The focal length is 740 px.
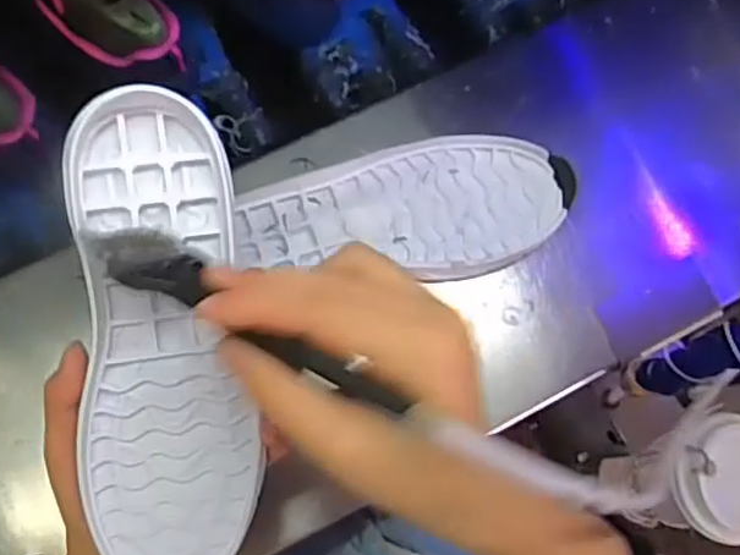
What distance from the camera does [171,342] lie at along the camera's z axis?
33.2cm

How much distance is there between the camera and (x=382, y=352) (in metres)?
0.254

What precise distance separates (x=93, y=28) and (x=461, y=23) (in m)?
0.285

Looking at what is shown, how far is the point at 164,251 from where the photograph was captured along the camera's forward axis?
0.299 meters

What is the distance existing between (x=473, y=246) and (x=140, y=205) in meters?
0.256

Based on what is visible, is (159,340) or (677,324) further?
(677,324)

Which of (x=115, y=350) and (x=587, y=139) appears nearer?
(x=115, y=350)

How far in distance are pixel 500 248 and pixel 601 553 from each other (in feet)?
0.813

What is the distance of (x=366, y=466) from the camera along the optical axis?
25.7cm

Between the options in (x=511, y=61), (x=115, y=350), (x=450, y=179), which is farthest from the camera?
(x=511, y=61)

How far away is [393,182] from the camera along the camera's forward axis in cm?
52.3

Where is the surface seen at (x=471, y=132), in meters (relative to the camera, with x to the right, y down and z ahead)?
(0.070, -0.101, 0.546)

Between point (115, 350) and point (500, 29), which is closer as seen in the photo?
point (115, 350)

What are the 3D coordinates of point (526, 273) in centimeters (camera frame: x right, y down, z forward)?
(10.6, -0.1, 51.7)

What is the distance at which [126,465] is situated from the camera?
0.329m

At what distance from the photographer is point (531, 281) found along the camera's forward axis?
516mm

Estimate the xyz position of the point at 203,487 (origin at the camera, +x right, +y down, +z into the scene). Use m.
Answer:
(-0.079, 0.099, 0.333)

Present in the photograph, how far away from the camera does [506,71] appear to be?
0.581 meters

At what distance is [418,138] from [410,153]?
0.016 meters

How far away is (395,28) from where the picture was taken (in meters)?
0.606

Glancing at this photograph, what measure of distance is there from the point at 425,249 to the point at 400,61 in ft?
0.579

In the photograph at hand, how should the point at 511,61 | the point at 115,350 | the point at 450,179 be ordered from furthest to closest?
the point at 511,61, the point at 450,179, the point at 115,350

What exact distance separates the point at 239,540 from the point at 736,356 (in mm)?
283
